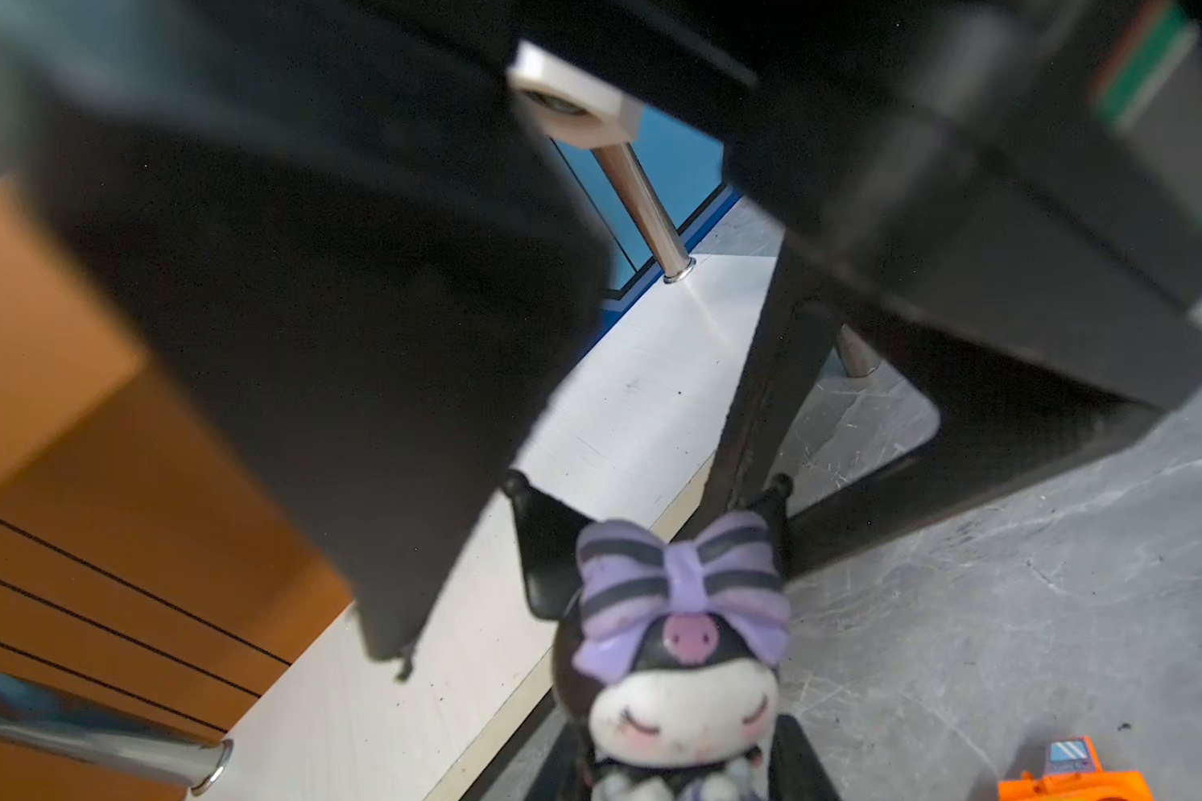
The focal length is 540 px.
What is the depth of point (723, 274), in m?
0.41
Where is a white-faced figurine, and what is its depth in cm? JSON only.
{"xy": [669, 645], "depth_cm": 7.3}
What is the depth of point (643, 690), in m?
0.07
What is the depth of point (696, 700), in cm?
7.3
